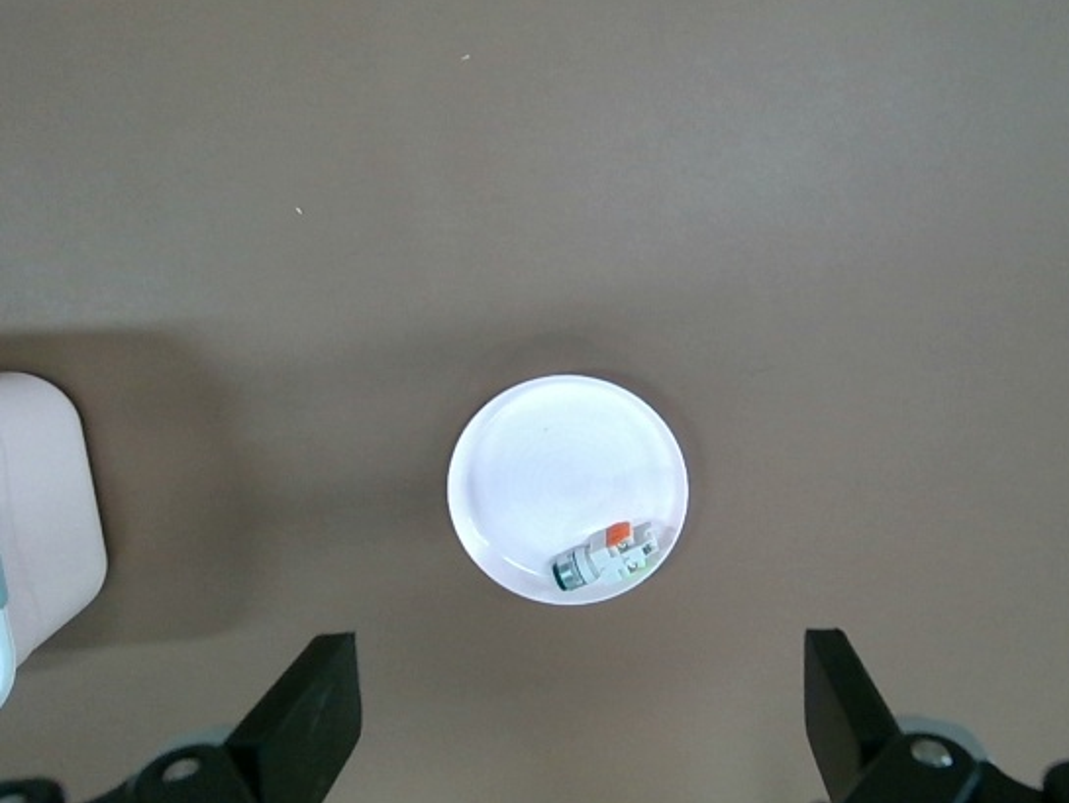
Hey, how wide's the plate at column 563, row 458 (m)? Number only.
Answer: 0.184
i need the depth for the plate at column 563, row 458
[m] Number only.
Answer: 0.593
